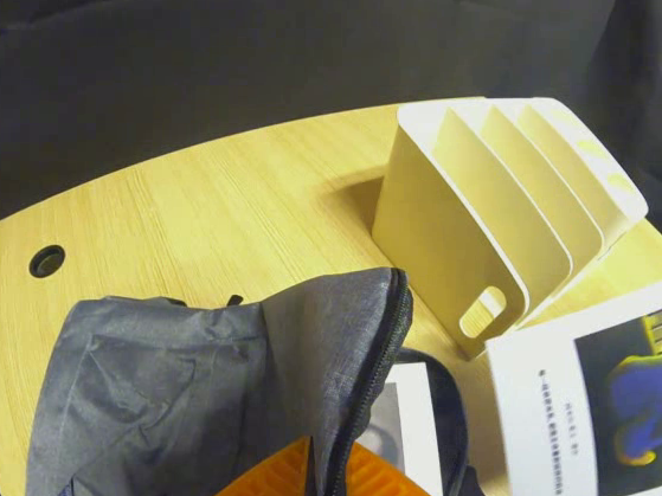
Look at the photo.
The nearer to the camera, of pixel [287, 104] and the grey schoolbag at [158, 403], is the grey schoolbag at [158, 403].
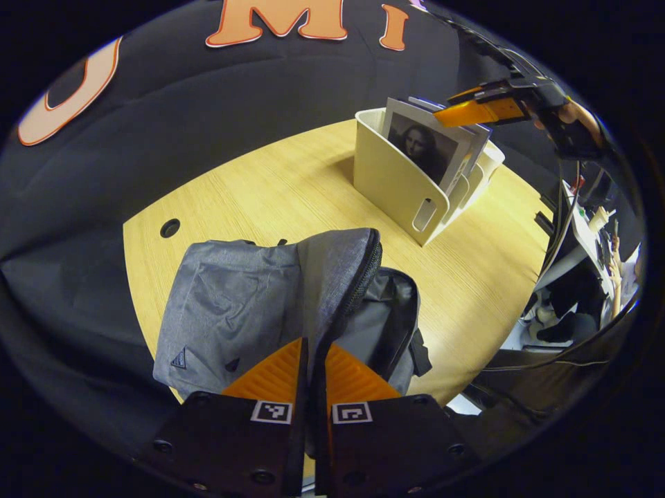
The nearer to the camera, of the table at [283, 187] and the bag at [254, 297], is the bag.
